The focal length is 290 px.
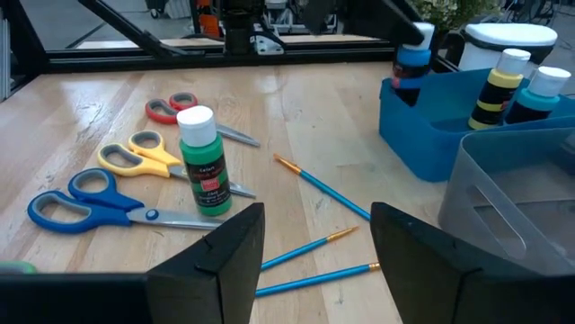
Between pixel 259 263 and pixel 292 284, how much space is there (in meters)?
0.14

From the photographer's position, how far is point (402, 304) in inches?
3.25

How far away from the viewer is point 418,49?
29.6cm

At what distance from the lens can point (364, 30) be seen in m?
0.30

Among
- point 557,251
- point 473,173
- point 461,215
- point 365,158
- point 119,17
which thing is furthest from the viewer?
point 119,17

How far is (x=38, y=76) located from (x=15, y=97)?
3.18 inches

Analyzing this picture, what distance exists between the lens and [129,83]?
1.621ft

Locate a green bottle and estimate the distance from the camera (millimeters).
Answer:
[204,162], 229 millimeters

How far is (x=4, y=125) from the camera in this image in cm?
38.7

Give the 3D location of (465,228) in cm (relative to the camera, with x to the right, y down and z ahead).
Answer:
(13.6, 4.9, 22.3)

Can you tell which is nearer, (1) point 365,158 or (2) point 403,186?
(2) point 403,186

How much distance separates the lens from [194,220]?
0.26m

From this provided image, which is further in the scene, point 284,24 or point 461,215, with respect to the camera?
point 284,24

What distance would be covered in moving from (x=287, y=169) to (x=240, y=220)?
236 millimetres

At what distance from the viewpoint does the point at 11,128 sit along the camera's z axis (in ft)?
1.25

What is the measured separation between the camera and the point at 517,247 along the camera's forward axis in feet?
0.60

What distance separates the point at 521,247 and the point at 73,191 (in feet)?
1.20

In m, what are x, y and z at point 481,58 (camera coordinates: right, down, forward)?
(1.070, -0.594, 1.611)
